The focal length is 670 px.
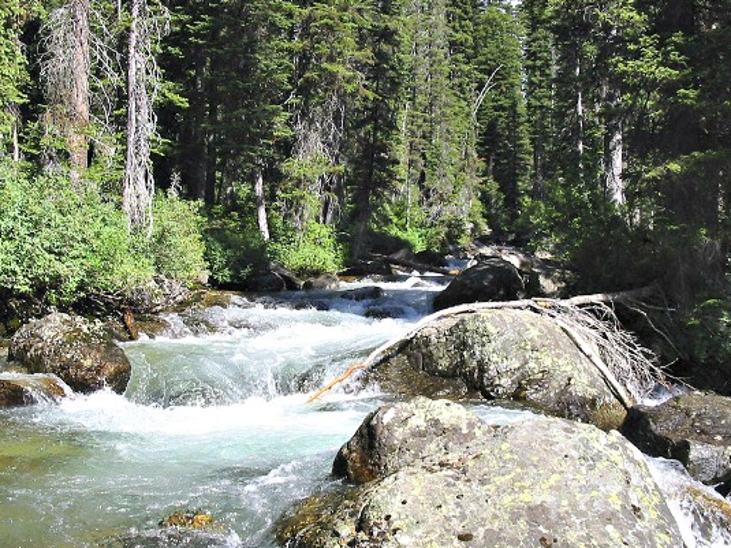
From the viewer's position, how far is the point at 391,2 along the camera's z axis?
32852 millimetres

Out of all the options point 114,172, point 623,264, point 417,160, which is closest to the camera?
point 623,264

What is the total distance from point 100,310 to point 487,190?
44.4 m

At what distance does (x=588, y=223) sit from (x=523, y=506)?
1133 centimetres

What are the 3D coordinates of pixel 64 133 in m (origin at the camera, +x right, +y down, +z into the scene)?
(-8.04, -3.76, 17.78)

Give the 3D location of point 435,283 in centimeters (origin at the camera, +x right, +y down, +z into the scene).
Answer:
(280, 39, 2730)

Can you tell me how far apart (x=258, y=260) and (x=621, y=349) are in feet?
48.3

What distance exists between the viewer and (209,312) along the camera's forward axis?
17448 millimetres

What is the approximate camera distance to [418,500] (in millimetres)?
5465

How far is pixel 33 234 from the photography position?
1351 cm

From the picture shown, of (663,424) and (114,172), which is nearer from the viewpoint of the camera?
(663,424)

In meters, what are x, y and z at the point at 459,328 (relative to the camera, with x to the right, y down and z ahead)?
(1.69, 0.98, 12.15)

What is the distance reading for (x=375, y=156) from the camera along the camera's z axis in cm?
3452

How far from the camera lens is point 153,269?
1685 centimetres

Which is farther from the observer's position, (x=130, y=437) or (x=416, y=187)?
(x=416, y=187)

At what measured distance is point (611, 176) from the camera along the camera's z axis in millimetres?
17685

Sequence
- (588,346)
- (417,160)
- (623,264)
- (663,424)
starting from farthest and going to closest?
1. (417,160)
2. (623,264)
3. (588,346)
4. (663,424)

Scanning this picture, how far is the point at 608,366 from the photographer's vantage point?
12.5 metres

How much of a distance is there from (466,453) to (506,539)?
3.42 ft

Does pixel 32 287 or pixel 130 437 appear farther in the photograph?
pixel 32 287

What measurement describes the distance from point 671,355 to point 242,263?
584 inches

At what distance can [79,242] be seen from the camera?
47.1 ft

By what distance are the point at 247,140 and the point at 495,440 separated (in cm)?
2199
